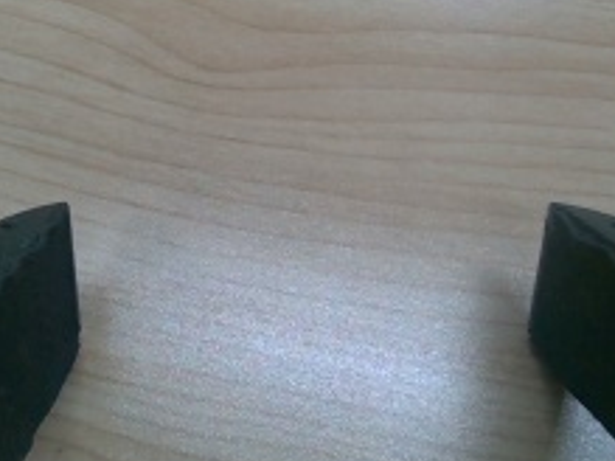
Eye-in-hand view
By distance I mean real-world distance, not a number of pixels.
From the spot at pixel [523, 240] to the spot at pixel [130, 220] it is 73 mm.
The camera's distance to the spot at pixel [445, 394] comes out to 103 mm.
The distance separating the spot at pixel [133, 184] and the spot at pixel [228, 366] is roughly 40 mm.
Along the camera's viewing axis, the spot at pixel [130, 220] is 112 mm out.
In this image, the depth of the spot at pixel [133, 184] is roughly 115 mm.
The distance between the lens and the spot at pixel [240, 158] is 120 mm.
